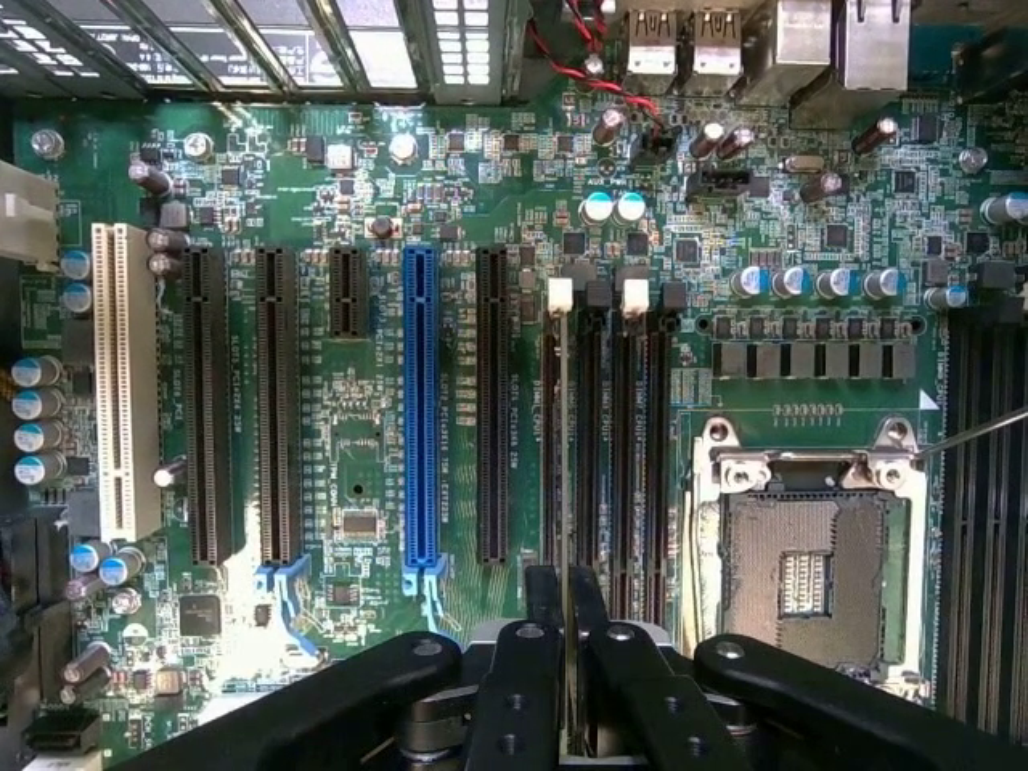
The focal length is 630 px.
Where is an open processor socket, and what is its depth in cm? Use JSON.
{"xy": [803, 554], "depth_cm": 19.1}
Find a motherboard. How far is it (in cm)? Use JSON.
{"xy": [371, 436], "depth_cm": 18.7}
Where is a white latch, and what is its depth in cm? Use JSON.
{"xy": [561, 293], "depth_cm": 16.9}
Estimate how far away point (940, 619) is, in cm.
19.6
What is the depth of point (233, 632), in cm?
18.8
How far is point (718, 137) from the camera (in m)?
0.174
